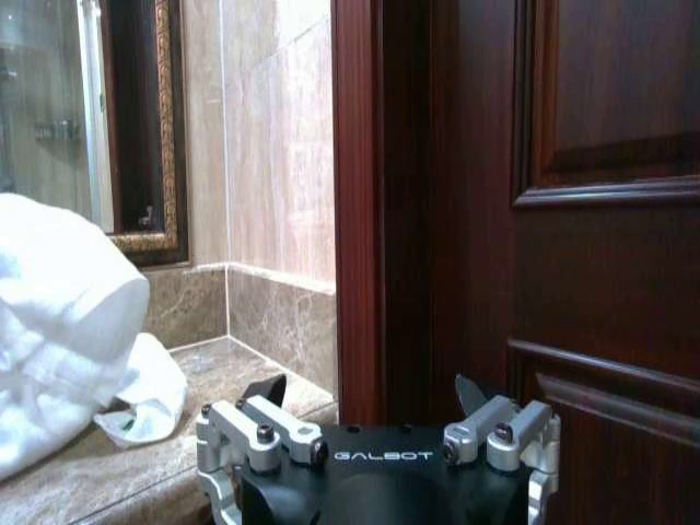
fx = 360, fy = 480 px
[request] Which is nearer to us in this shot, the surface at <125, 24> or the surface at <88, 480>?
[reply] the surface at <88, 480>
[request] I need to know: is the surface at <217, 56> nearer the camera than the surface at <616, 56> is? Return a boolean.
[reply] false
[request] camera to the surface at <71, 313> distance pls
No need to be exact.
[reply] approximately 0.39 metres
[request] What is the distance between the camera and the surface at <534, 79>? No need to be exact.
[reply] approximately 0.40 metres
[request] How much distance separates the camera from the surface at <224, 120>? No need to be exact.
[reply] approximately 0.76 metres
